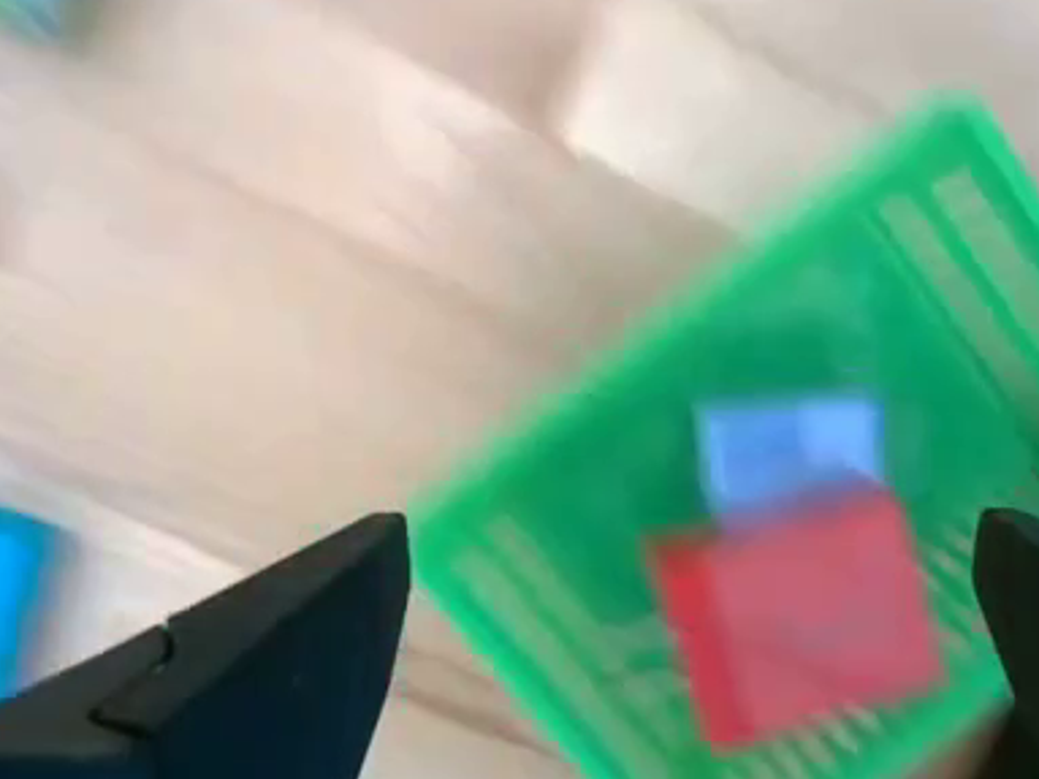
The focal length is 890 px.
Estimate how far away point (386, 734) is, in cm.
25.0
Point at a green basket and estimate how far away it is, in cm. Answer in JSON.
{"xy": [1032, 324], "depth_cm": 21.2}
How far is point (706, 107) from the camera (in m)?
0.234
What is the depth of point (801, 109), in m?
0.236
